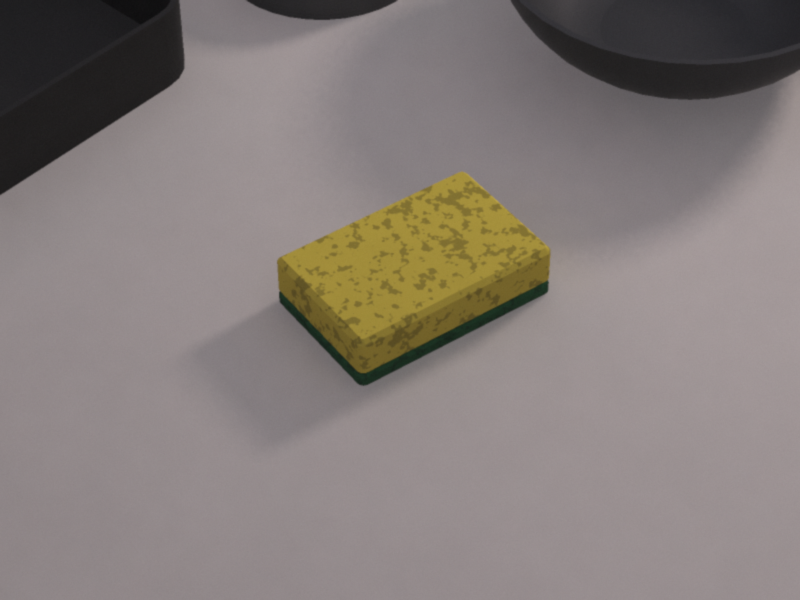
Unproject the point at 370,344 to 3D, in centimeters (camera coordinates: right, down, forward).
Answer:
(-1.1, 1.7, 84.9)

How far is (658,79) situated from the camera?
93.5cm

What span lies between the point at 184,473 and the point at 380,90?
0.233 metres

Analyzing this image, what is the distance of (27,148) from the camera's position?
0.942 meters

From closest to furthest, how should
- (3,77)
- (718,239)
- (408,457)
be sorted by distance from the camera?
(408,457) → (718,239) → (3,77)

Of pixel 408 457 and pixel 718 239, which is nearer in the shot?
pixel 408 457

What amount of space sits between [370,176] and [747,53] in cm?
18.3

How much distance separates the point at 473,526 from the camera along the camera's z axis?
0.814 m

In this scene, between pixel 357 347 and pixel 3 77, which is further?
pixel 3 77

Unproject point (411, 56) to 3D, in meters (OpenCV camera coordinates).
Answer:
(0.005, -0.109, 1.009)

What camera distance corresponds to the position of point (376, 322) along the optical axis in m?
0.854

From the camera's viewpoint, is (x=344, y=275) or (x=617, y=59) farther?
(x=617, y=59)

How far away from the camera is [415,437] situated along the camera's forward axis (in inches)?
33.27

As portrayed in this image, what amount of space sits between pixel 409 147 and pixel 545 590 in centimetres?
24.3

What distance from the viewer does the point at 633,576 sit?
797mm

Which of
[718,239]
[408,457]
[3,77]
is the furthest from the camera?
[3,77]

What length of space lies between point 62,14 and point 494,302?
0.273 meters

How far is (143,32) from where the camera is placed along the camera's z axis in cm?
96.3

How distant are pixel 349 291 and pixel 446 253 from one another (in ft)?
0.141

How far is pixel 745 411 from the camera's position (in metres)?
0.854

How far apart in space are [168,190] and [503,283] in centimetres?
15.8

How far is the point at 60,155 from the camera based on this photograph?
960mm

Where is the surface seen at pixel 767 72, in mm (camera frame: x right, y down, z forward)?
(152, -94, 935)
